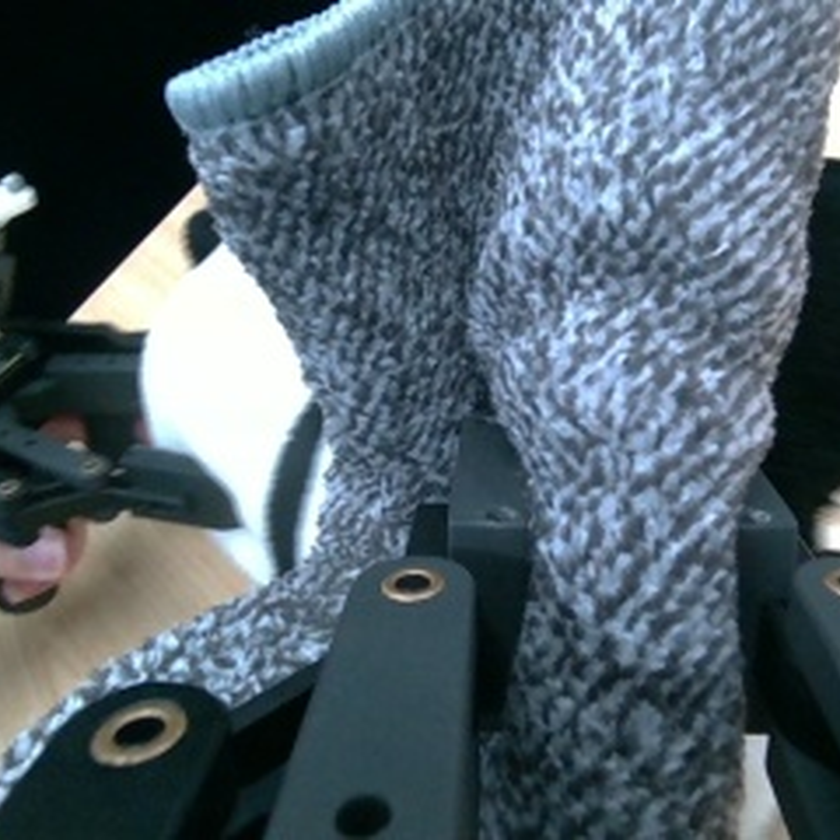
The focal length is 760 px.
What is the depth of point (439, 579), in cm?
7.2
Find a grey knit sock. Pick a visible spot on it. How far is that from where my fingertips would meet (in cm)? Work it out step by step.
Where the fingertips would meet: pixel (587, 463), depth ≈ 11.2 cm
Grey knit sock: pixel (638, 288), depth ≈ 7.5 cm
Ahead = object depth − fingertip depth = 7.5 − 11.2 = -3.7 cm
Right of the fingertips ≈ 0.2 cm
Down from the fingertips ≈ -1.9 cm
Straight-line distance = √(ahead² + right² + down²) = √((-3.7)² + 0.2² + (-1.9)²) = 4.2 cm
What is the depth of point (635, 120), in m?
0.074
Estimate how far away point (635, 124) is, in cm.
7.4
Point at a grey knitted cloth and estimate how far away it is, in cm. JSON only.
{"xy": [526, 274], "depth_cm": 8.1}
